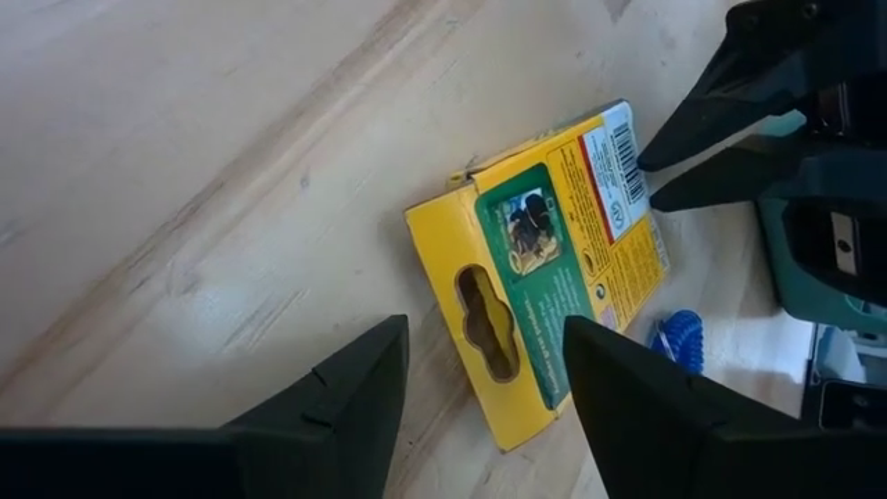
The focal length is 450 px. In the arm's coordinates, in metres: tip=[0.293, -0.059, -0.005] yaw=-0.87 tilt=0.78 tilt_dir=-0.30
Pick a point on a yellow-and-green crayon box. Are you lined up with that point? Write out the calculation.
Yellow-and-green crayon box: at (537, 240)
Spot straight below the gripper: (479, 330)
Error right in the image ≈ 0.018 m
Error up in the image ≈ 0.023 m
Image right, in the arm's axes = (cos(yaw), sin(yaw)) = (cos(-0.87), sin(-0.87)) = (0.645, -0.764)
Image up, in the arm's axes = (-sin(yaw), cos(yaw)) = (0.764, 0.645)
Move = error right * image right + error up * image up = 0.018 * (0.645, -0.764) + 0.023 * (0.764, 0.645) = (0.029, 0.001) m
New position = tip + move = (0.293, -0.059) + (0.029, 0.001) = (0.322, -0.058) m
Distance to move = sqrt(0.029^2 + 0.001^2) = 0.029 m
Lined up (within 0.02 m)? 0.029 >= 0.02, so no
